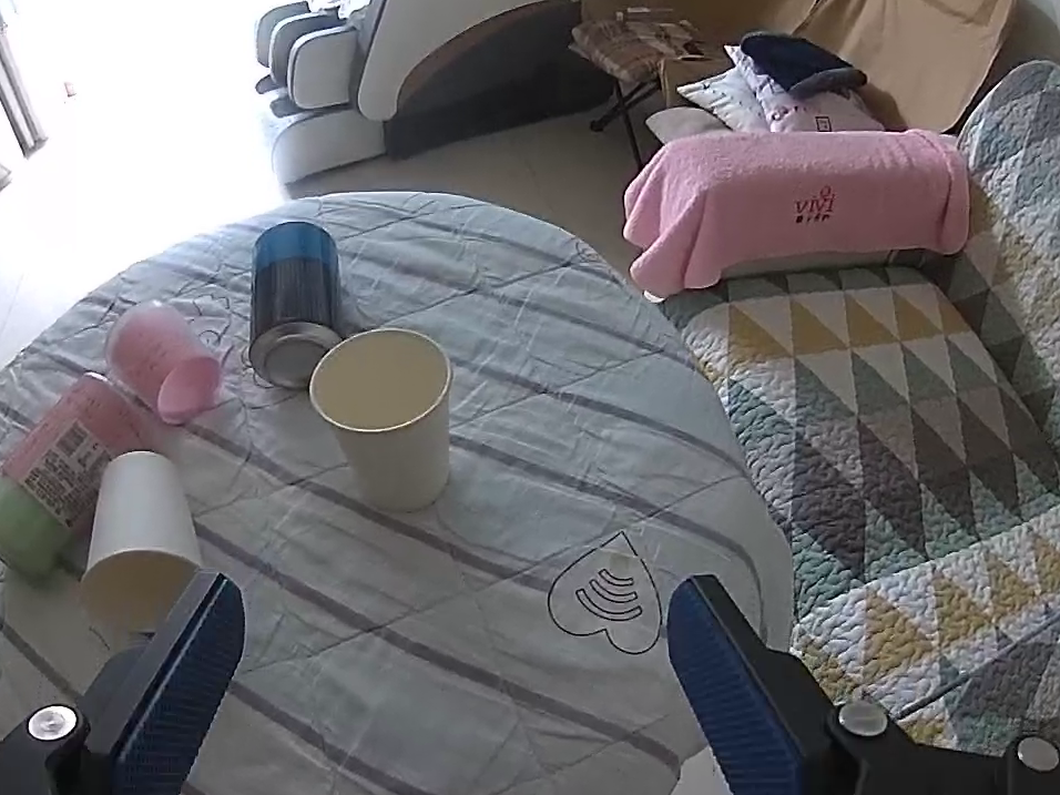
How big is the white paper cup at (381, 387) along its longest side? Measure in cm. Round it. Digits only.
10
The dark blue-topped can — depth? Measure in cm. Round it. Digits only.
44
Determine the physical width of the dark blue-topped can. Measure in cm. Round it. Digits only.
6
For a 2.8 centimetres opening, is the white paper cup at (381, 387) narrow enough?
no
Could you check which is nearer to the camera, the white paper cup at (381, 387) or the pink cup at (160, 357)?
white paper cup
